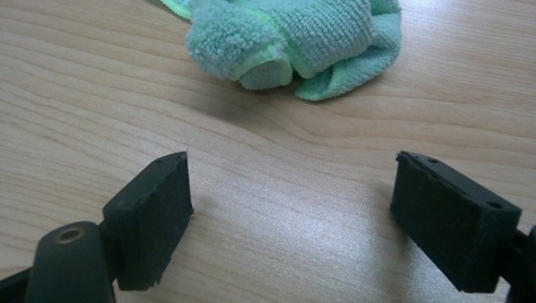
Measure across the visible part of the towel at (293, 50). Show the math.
True span ≈ 9.3 cm
Endpoints: (188, 50), (398, 50)
Span in the image = 398 - 188 = 210 px
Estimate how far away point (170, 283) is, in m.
0.093
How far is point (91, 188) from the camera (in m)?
0.113
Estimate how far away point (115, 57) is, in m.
0.153
